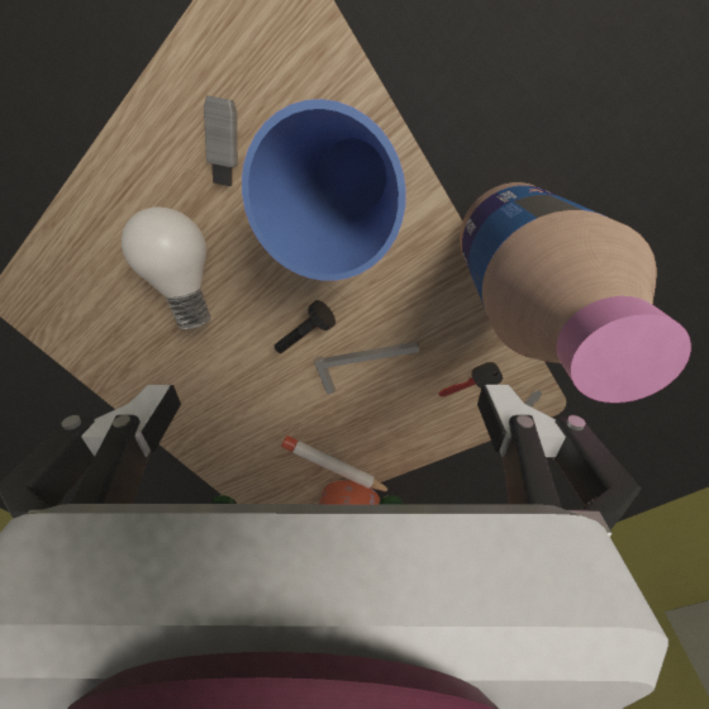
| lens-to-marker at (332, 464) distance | 361 millimetres |
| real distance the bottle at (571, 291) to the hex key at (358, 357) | 190 millimetres |
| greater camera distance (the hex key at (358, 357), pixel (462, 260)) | the hex key at (358, 357) |
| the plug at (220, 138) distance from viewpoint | 223 millimetres |
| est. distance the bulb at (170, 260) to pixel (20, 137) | 145 millimetres |
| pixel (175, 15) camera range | 202 millimetres |
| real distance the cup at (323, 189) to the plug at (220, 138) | 69 millimetres |
